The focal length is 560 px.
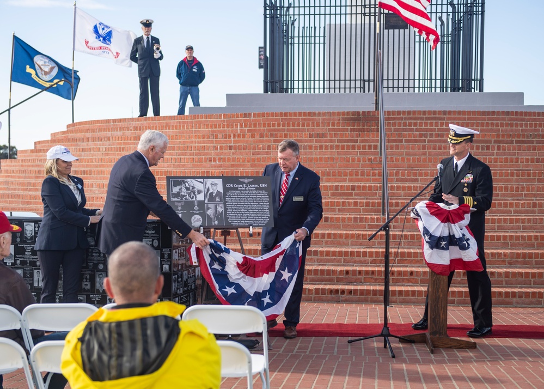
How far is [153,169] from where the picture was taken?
11289 mm

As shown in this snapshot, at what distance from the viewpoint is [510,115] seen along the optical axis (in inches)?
441

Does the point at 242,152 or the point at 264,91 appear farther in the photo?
the point at 264,91

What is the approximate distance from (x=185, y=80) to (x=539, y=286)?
9808mm

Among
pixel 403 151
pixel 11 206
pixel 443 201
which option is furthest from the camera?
pixel 11 206

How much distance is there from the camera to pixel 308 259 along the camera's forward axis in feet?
27.0

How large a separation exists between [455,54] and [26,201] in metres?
11.4

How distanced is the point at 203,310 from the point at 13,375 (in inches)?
98.1

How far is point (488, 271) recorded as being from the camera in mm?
7707

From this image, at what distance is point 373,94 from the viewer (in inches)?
540

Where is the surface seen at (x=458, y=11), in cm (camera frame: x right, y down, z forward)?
(485, -476, 1462)

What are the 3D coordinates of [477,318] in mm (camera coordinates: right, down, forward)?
(2180, 1312, 5957)

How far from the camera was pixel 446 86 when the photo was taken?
14.8 metres

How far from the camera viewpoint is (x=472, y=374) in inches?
188

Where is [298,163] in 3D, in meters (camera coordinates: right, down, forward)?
(0.29, -0.35, 6.31)

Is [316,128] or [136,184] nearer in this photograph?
[136,184]

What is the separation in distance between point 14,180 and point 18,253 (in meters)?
7.87

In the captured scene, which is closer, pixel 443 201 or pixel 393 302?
pixel 443 201

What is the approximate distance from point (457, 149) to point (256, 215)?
223 cm

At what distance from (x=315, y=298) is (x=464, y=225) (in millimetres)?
2717

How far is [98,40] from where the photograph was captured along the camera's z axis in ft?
52.1

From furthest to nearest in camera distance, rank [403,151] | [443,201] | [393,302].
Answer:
[403,151]
[393,302]
[443,201]

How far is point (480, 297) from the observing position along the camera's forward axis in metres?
5.93
